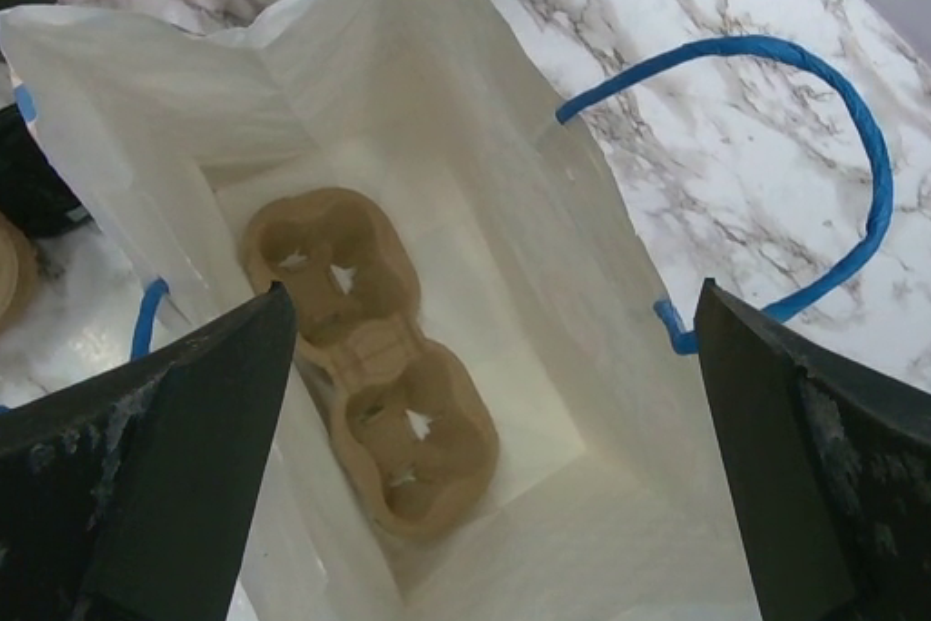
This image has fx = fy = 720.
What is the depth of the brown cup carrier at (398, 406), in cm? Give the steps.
True size ≈ 22.0 cm
Opposite edges: (291, 198), (458, 521)
Size in pixels = √((458 − 291)² + (521 − 198)²) = 364 px
Distance = focal length × true size ÷ size in pixels = 720 × 22.0 ÷ 364 = 43.5 cm
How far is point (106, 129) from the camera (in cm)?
24.3
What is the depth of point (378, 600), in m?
0.327
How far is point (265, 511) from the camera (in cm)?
22.2
